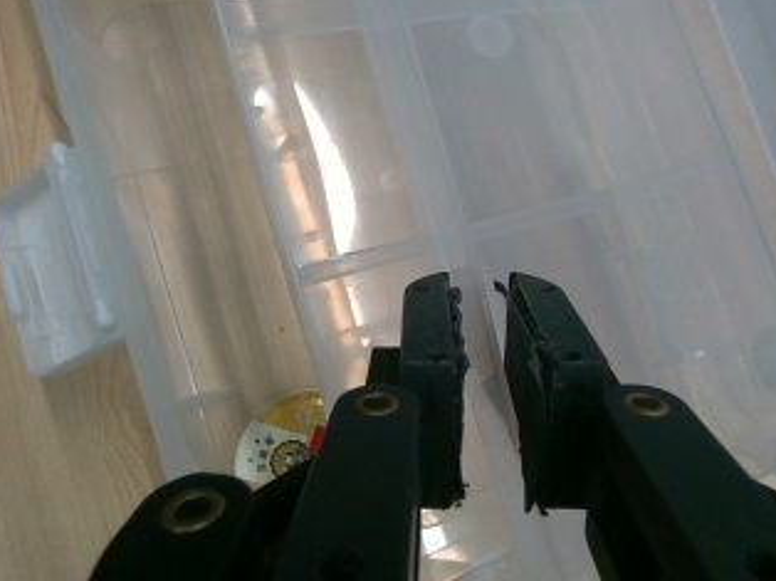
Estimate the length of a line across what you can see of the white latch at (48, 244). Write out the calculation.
Actual size ≈ 6.8 cm
Endpoints: (35, 172), (70, 365)
Apparent size = √((70 − 35)² + (365 − 172)²) = 196 px
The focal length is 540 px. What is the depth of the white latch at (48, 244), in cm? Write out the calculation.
Depth = focal length × actual size ÷ apparent size = 540 × 6.8 ÷ 196 = 18.7 cm
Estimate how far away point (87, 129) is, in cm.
17.7
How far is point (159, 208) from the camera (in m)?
0.269
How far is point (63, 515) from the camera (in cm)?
23.0
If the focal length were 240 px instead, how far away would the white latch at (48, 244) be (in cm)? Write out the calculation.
Depth = focal length × actual size ÷ apparent size = 240 × 6.8 ÷ 196 = 8.3 cm
